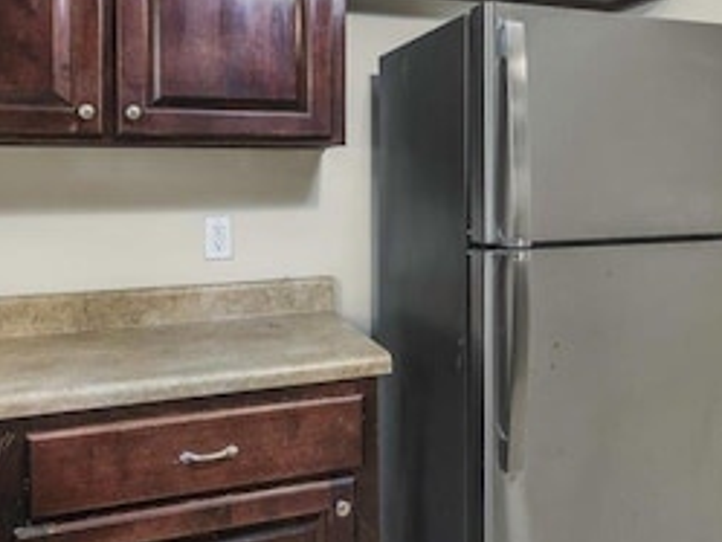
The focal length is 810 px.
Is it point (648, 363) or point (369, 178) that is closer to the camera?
point (648, 363)

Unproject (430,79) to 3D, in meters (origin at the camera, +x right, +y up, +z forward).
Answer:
(0.17, 0.43, 1.80)

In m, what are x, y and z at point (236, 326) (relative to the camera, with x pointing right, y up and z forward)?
(-0.29, -0.13, 2.15)

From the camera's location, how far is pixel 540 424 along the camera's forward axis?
1614 mm

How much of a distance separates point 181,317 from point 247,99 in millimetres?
624

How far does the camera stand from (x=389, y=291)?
2145 millimetres

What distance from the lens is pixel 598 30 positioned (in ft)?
5.14

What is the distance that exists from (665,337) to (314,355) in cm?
75

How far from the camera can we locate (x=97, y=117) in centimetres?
185

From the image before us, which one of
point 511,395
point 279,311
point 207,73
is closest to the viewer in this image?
point 511,395

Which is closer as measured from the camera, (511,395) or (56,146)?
(511,395)

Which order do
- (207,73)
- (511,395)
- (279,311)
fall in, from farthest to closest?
(279,311) > (207,73) > (511,395)

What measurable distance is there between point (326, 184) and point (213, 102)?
51 cm

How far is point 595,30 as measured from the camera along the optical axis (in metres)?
1.57

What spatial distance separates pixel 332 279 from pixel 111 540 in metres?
0.90

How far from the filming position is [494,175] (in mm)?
1559

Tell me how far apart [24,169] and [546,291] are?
136 centimetres

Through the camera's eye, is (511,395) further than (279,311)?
No

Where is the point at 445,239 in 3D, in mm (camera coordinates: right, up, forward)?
(192, 73, 1750)

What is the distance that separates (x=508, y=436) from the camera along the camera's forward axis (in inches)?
63.1

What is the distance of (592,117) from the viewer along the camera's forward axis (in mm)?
1579

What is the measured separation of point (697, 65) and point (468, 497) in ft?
3.40

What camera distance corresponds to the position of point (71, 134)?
1.85 meters
